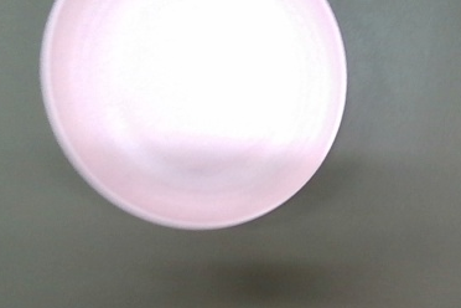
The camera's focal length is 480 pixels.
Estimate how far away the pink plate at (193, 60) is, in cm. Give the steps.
Real size ≈ 19.8 cm
Opposite edges: (41, 73), (345, 73)
Size in pixels = 345 - 41 = 304 px
Distance = focal length * real size / size in pixels = 480 * 19.8 / 304 = 31.3 cm
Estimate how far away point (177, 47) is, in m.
0.33
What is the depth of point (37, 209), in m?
0.35
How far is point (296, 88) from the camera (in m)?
0.33
